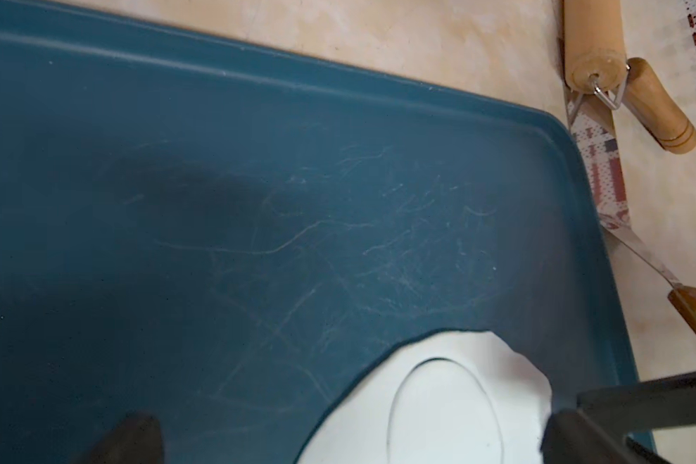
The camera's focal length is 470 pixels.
- how much further forward from the gripper tips to the blue tray at column 18, row 219
Give it in centimetres. A rough figure will do. Reply in plain English.
- Something like 5 centimeters.
- Is the blue tray at column 18, row 219 leftward or rightward of the gripper? Reply in plain English.
- Left for the blue tray at column 18, row 219.
- How far am I from the wooden handle at column 647, row 98, measured at the fingertips? Give it in centimetres. A rough figure will do. Reply in plain English.
- That's about 40 centimeters.
